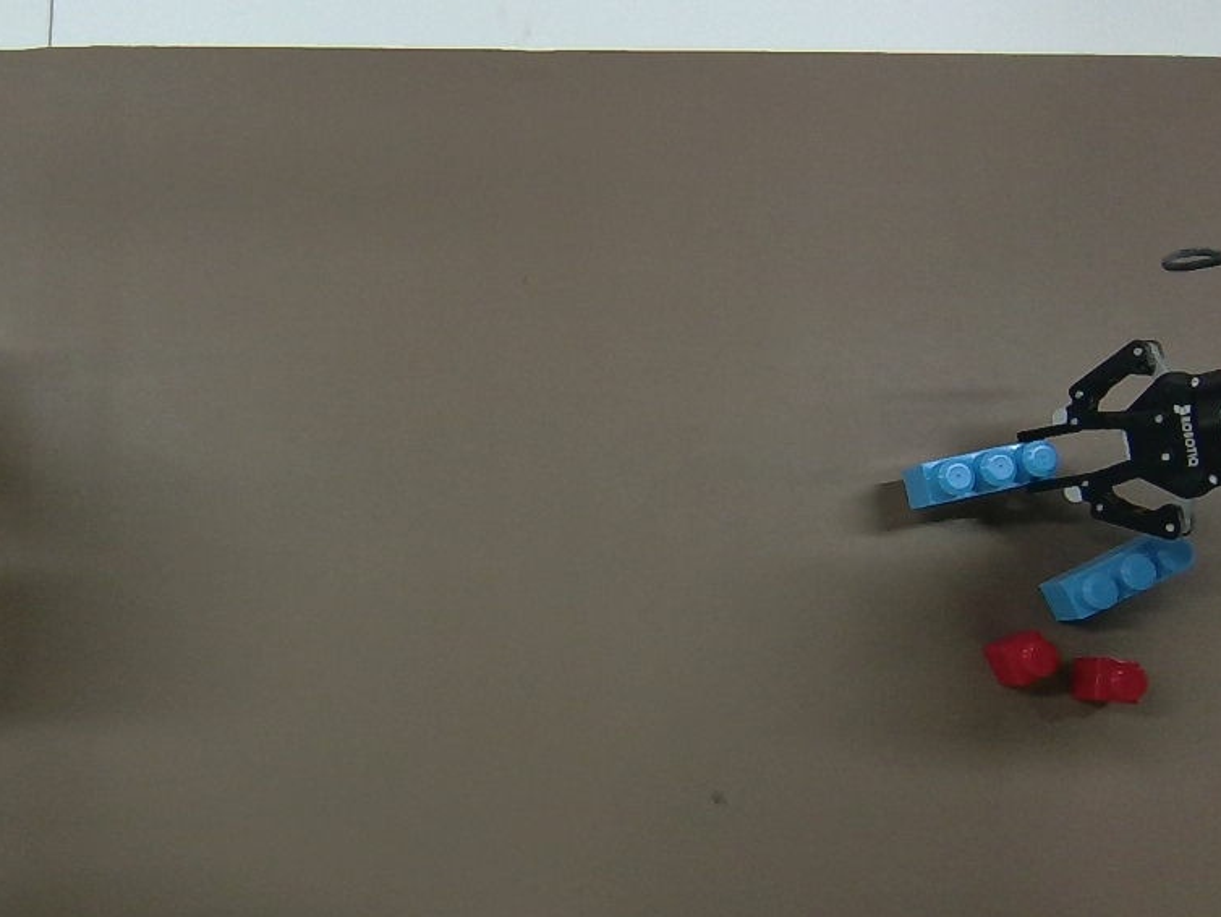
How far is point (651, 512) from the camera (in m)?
0.860
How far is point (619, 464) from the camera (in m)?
0.863
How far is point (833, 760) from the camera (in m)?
0.840
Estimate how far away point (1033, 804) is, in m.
0.839
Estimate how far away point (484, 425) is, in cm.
87.2
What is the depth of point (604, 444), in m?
0.864
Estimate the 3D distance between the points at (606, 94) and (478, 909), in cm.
64.4
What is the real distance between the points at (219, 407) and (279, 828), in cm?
32.8
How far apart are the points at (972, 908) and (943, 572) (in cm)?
24.8
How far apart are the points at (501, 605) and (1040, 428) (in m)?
0.414
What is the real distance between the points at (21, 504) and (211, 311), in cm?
20.8
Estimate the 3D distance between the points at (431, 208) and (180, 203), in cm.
20.1
